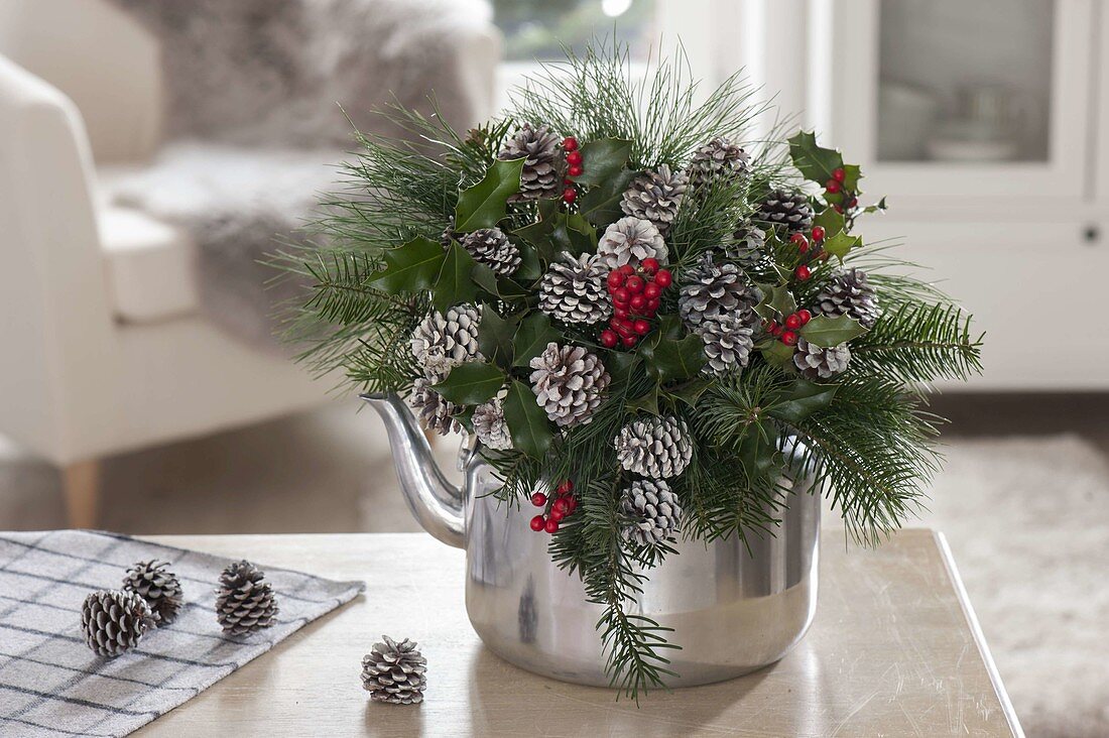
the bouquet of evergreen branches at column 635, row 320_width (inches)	15
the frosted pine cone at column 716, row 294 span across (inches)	2
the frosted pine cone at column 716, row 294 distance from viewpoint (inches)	43
